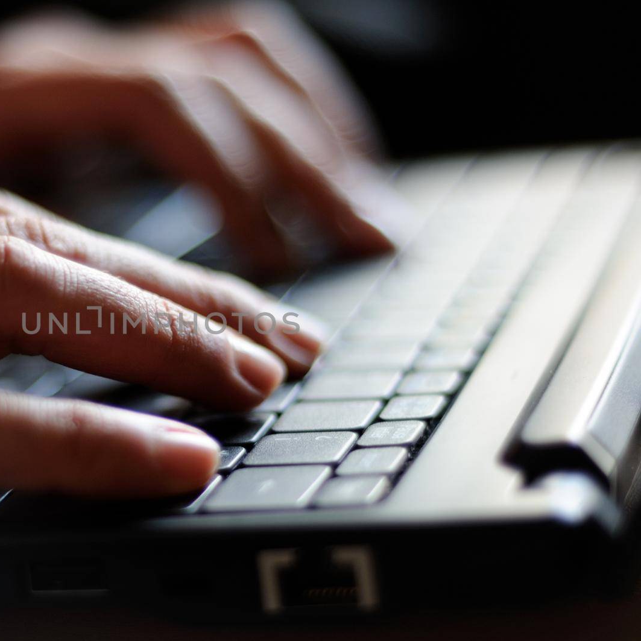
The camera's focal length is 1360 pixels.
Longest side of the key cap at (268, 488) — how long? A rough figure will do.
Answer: around 0.02 m
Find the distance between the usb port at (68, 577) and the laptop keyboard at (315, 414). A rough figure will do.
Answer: around 0.06 m
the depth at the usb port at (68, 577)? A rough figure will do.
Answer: around 0.22 m
